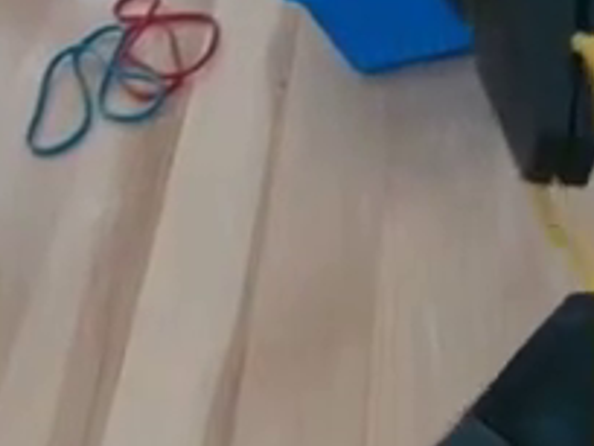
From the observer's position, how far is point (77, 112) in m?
0.48

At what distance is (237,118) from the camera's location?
0.44 m

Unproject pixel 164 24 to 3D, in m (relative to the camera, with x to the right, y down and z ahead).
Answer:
(-0.063, -0.099, 0.498)

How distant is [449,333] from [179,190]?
14.4 cm

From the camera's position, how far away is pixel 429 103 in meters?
0.40

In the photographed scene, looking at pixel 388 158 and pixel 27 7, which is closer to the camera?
pixel 388 158

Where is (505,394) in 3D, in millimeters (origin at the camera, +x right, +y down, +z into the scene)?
(17, 14, 77)

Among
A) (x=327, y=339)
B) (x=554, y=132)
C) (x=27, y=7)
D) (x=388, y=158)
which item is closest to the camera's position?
(x=554, y=132)

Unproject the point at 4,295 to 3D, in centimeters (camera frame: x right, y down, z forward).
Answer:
(-11.1, 2.8, 41.7)

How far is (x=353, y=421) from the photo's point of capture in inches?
12.74

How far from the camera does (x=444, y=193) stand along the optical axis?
14.54 inches

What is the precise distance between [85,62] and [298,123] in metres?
0.13

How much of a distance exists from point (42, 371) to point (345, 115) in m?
0.15

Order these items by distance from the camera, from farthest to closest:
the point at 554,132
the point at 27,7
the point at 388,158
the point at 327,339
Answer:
the point at 27,7
the point at 388,158
the point at 327,339
the point at 554,132

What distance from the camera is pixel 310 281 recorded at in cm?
36.6

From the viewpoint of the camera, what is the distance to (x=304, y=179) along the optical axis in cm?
39.9

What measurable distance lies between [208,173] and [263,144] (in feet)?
0.08

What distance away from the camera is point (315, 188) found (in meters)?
0.40

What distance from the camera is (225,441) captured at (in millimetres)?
337

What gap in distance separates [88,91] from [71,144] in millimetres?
34

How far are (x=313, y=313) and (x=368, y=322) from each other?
0.02 meters

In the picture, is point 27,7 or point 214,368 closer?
point 214,368
